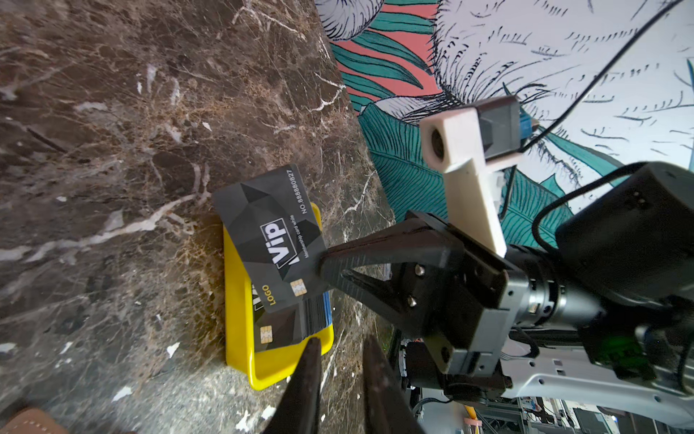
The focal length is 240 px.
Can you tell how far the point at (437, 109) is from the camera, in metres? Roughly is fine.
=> That's 0.53 metres.
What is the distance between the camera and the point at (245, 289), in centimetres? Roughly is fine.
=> Roughly 17 centimetres from the viewpoint.
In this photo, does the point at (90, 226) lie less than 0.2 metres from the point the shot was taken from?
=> yes
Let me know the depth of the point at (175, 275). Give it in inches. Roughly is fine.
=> 7 inches or so.
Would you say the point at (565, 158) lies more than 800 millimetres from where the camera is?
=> no
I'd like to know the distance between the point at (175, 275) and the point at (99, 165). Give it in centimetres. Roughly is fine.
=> My estimate is 8 centimetres.
